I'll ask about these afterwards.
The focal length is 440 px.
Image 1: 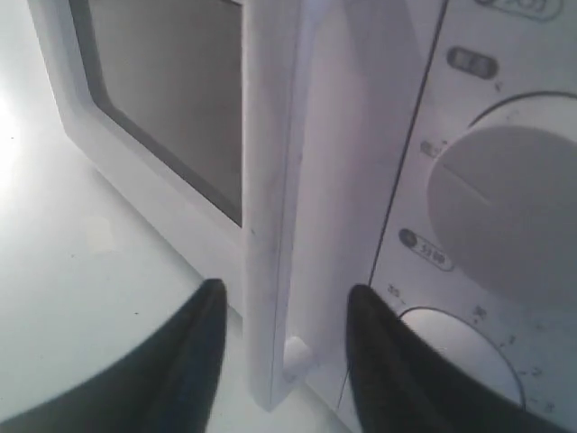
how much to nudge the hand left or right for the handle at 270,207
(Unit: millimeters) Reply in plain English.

About 4 millimeters left.

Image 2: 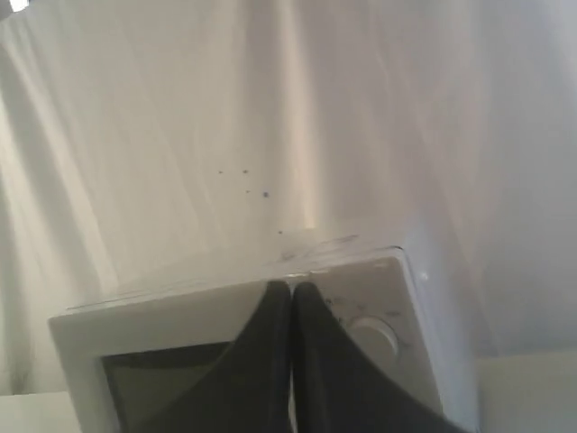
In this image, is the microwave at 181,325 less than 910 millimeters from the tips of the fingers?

Yes

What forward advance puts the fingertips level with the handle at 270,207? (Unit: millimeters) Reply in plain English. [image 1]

Roughly 24 millimeters ahead of the tips.

